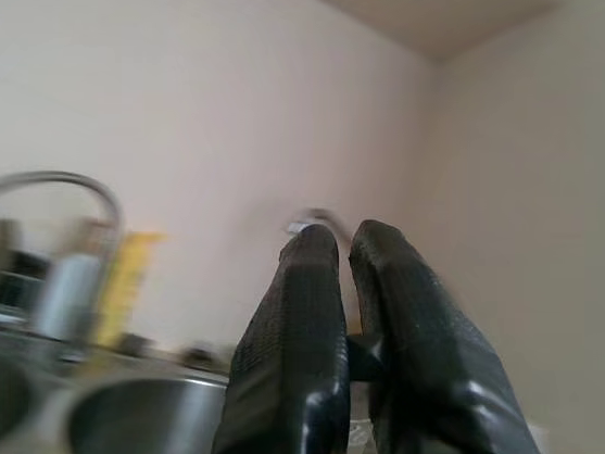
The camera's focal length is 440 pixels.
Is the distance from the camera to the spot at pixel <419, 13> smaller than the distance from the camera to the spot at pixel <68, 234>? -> No
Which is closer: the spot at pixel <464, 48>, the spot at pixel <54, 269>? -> spot at pixel <54, 269>
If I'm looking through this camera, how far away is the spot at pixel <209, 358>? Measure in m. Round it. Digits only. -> 0.82
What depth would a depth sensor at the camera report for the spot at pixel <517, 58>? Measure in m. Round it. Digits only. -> 0.85
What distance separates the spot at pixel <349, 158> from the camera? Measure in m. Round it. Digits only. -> 0.92
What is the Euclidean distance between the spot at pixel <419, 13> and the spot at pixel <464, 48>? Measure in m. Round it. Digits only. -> 0.13
